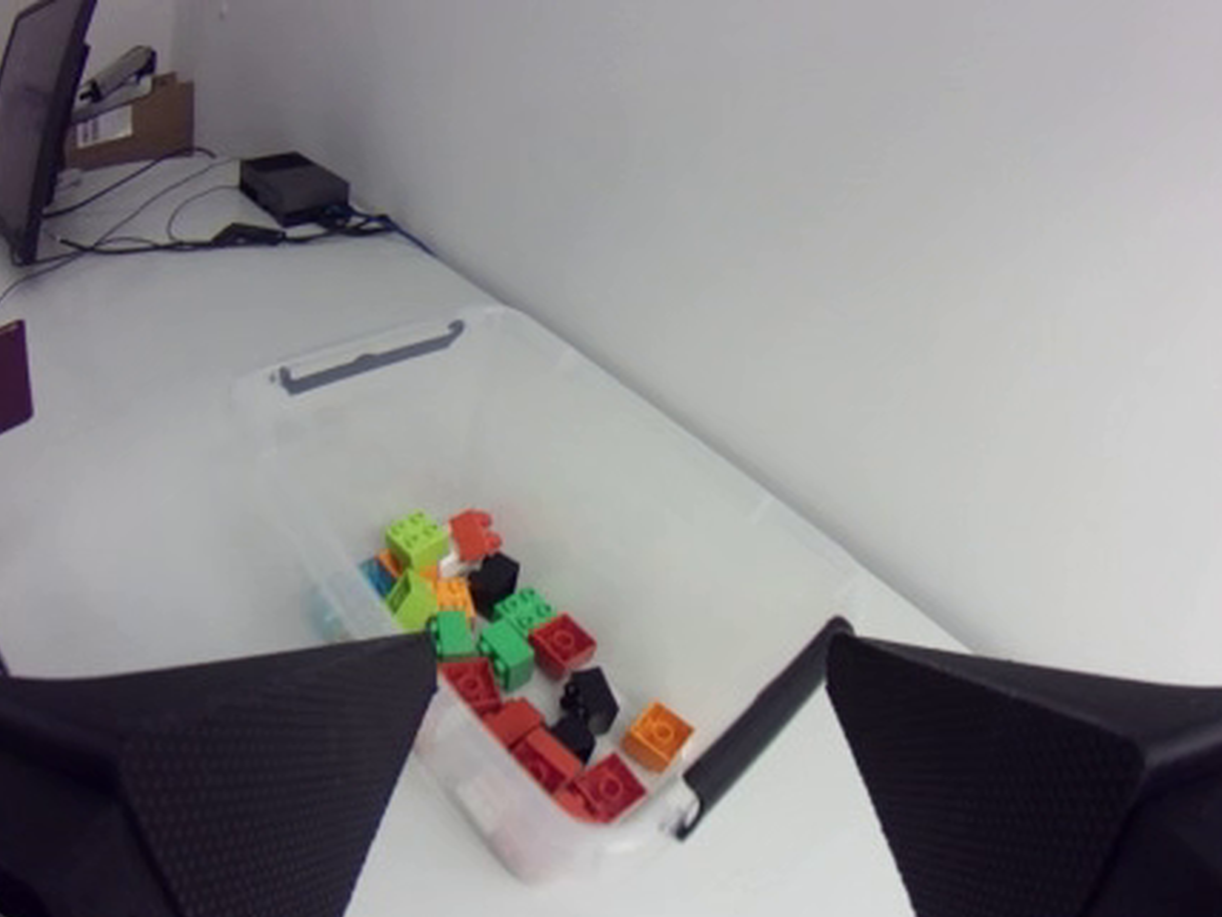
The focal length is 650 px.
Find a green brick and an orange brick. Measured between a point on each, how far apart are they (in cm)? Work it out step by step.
Green brick: pixel (503, 644), depth ≈ 37.5 cm
Orange brick: pixel (660, 729), depth ≈ 36.8 cm
Difference across the image ≈ 10.7 cm
Depth difference = 37.5 - 36.8 = 0.7 cm
Straight-line distance = √(difference across the image² + depth difference²) = √(10.7² + 0.7²) = 10.7 cm
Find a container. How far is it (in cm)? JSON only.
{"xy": [446, 415], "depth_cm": 39.8}
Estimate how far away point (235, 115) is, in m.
1.236
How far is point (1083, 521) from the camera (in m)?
0.426
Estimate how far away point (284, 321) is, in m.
0.632
